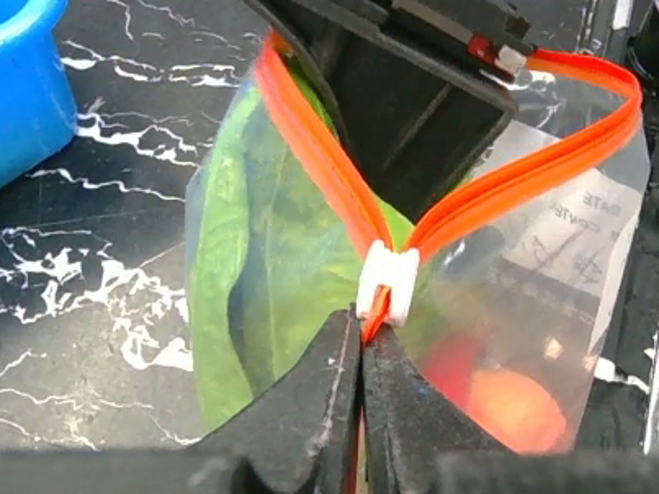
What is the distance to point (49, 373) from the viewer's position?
1.342 feet

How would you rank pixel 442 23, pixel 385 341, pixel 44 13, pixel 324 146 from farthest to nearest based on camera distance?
pixel 44 13
pixel 442 23
pixel 324 146
pixel 385 341

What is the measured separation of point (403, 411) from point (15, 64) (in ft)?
1.188

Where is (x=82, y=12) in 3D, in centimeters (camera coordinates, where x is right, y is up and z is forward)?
(-18.2, 17.5, 53.3)

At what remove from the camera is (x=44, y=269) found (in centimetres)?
43.9

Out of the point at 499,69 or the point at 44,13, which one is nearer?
the point at 499,69

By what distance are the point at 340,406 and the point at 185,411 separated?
310 millimetres

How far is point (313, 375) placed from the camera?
4.33 inches

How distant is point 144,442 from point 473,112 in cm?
26.6

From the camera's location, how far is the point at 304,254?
18.2 centimetres

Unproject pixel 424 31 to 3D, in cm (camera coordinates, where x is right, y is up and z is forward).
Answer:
(2.8, 6.4, 20.8)

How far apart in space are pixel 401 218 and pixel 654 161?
0.896 ft

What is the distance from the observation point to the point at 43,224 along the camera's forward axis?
453mm

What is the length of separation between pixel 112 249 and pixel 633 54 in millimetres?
364

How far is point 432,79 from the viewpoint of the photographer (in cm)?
21.6

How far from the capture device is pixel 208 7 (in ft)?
1.738

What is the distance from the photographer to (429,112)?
22.4cm

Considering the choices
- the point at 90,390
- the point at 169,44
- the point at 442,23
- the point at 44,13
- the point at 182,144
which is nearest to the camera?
the point at 442,23

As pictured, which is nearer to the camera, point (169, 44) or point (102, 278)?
point (102, 278)

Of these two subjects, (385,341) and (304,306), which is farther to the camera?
(304,306)

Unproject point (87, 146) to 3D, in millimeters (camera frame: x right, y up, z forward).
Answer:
(-160, 67, 478)

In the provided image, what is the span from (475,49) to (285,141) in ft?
0.229

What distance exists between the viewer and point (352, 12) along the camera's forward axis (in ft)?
0.652
